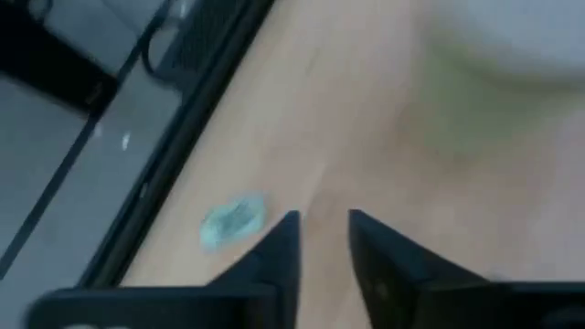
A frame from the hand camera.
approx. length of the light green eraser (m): 0.055
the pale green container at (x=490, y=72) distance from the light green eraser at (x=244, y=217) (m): 0.211
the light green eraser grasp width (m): 0.029
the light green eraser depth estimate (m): 0.223
